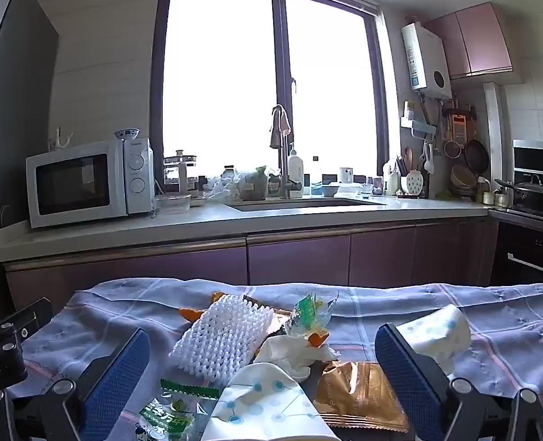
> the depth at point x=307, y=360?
around 0.249 m
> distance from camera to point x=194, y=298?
around 0.398 m
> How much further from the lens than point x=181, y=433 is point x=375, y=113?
around 1.543 m
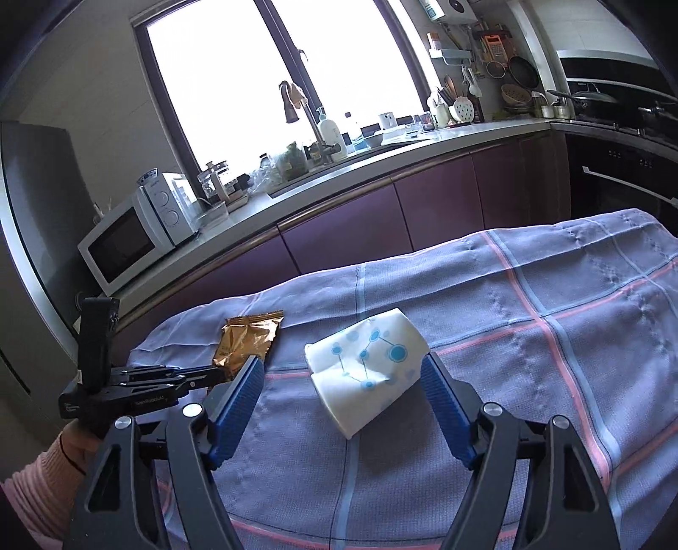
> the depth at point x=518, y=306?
around 0.191 m
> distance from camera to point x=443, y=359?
around 0.187 m
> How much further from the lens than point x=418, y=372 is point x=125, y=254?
around 0.500 m
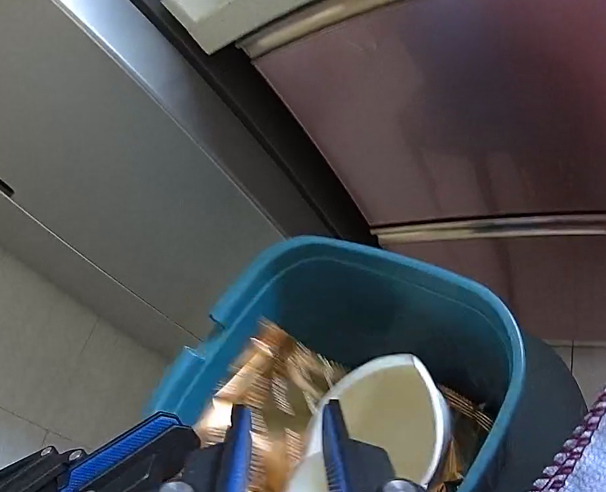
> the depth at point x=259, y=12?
around 0.367 m
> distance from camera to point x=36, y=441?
around 0.857 m
